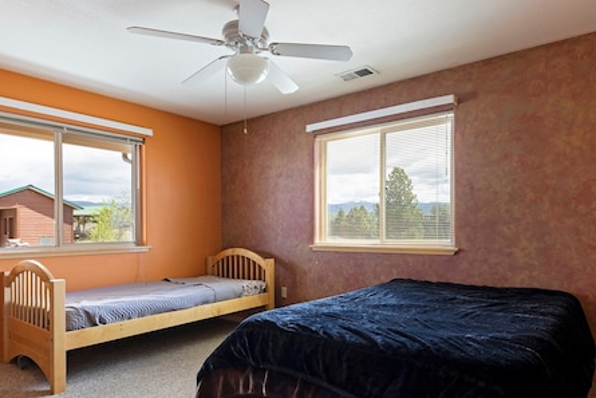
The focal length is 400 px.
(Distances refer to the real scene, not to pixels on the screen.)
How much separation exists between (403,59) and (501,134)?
37.4 inches

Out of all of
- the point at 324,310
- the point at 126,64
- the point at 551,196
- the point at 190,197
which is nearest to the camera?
the point at 324,310

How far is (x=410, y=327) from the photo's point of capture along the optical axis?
1784mm

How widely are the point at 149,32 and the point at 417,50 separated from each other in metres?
1.84

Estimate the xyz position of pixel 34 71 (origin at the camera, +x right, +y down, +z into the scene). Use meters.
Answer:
(-2.17, -1.04, 3.62)

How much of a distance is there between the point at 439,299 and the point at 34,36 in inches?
128

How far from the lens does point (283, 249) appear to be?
174 inches

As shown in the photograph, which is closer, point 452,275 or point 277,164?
point 452,275

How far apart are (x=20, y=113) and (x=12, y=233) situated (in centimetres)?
102

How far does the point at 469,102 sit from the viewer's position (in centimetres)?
314

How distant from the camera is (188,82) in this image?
2823mm

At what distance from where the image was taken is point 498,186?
2.95 metres

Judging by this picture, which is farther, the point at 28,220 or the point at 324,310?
the point at 28,220

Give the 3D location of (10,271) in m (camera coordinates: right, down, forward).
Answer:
(-2.34, 0.61, 3.46)

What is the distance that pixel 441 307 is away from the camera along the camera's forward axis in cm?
222

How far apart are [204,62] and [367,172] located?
1725 mm

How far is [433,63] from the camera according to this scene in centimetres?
321

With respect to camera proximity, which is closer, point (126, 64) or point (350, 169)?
point (126, 64)

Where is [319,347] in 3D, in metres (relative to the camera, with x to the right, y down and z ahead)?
(0.10, 0.65, 1.68)

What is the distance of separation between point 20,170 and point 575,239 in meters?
4.48

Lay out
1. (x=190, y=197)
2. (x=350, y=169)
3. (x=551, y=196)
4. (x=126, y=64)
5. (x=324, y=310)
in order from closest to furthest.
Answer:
(x=324, y=310) → (x=551, y=196) → (x=126, y=64) → (x=350, y=169) → (x=190, y=197)

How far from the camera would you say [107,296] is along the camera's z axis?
3433 mm

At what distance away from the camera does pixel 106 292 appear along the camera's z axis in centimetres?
365
